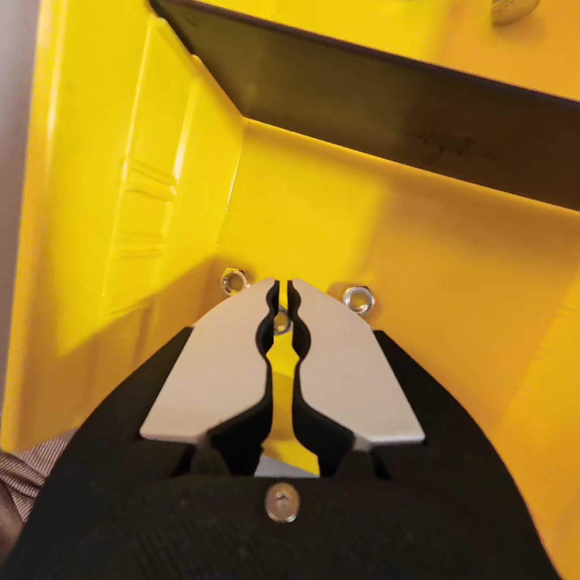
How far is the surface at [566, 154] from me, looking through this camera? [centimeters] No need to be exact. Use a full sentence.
From where the picture was taken, the surface at [566, 154] is about 10 cm away.
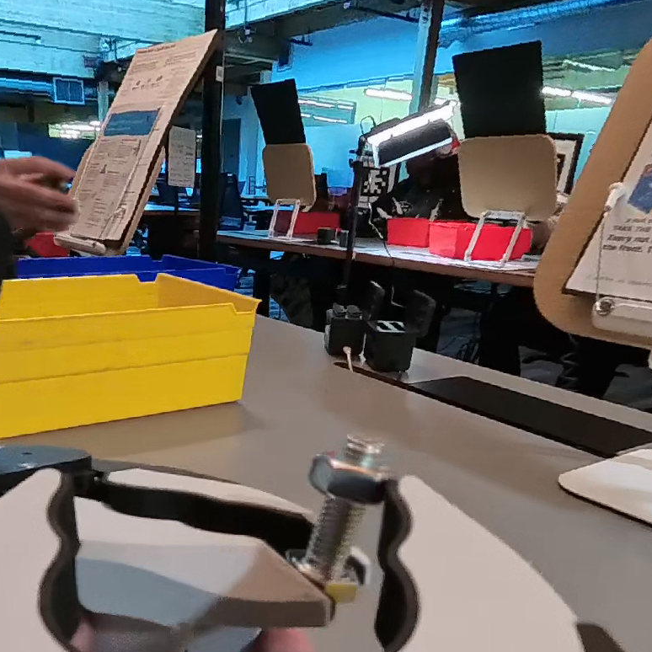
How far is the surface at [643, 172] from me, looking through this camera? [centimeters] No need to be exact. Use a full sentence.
From where the picture was taken, the surface at [643, 172] is about 54 cm away.
